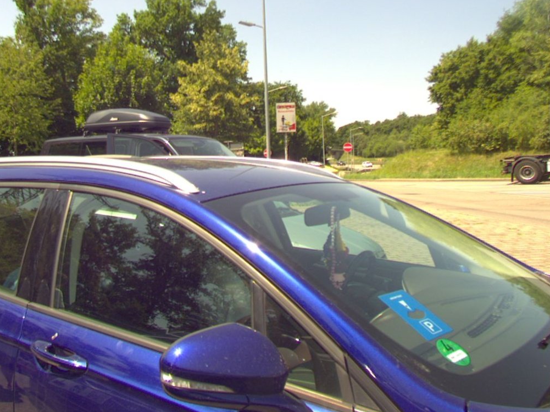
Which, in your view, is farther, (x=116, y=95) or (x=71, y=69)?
(x=71, y=69)

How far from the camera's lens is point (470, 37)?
1990 inches

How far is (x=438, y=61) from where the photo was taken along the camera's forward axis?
53.2 m

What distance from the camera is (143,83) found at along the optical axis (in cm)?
3343

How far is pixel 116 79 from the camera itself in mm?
32931

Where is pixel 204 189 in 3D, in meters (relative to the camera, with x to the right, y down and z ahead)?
(-0.33, -0.07, 2.50)

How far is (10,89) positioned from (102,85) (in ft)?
20.5

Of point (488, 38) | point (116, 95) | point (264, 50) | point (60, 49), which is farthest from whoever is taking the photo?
point (488, 38)

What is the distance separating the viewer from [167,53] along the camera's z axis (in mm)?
69796

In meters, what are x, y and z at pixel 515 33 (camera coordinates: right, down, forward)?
(20.53, -14.73, 50.73)

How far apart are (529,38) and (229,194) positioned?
5036 centimetres

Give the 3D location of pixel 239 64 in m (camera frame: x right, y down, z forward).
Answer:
(-1.69, -6.40, 25.14)

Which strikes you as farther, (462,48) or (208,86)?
(462,48)

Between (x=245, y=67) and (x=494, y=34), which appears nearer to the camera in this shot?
(x=245, y=67)

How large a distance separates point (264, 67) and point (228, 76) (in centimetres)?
246

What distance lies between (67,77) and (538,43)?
38.5 metres

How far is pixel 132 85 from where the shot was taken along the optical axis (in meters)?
33.0

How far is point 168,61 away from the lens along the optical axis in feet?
231

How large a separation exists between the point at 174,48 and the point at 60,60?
92.1 ft

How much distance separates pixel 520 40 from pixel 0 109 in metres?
43.1

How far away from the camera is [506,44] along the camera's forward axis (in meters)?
52.0

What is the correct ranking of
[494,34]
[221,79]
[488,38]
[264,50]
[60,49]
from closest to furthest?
1. [221,79]
2. [264,50]
3. [60,49]
4. [488,38]
5. [494,34]

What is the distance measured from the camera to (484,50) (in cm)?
4984
